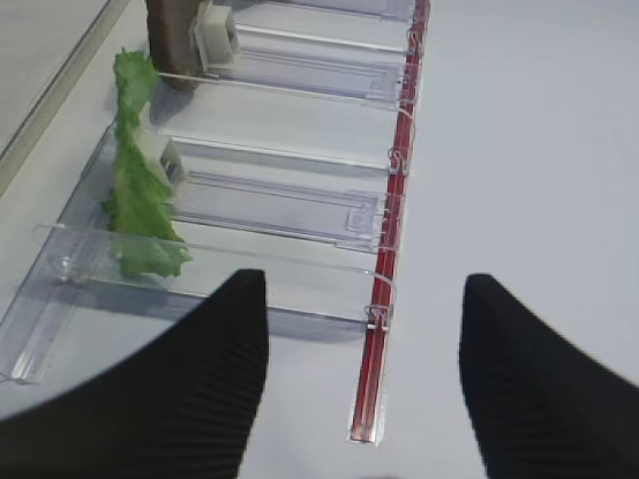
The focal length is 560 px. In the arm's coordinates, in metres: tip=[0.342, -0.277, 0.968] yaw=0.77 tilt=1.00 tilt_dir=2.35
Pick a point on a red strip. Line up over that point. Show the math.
Red strip: at (389, 269)
Spot straight below the gripper: (375, 455)
Error right in the picture ≈ 0.008 m
Error up in the picture ≈ 0.096 m
Picture right, in the arm's axes = (cos(yaw), sin(yaw)) = (cos(0.77), sin(0.77)) = (0.718, 0.696)
Picture up, in the arm's axes = (-sin(yaw), cos(yaw)) = (-0.696, 0.718)
Move = error right · picture right + error up · picture up = 0.008 · (0.718, 0.696) + 0.096 · (-0.696, 0.718) = (-0.061, 0.074) m
New position = tip + move = (0.342, -0.277) + (-0.061, 0.074) = (0.281, -0.203) m
Length of the move = √((-0.061)² + 0.074²) = 0.096 m
Already lined up (within 0.02 m)? 0.096 ≥ 0.02, so no
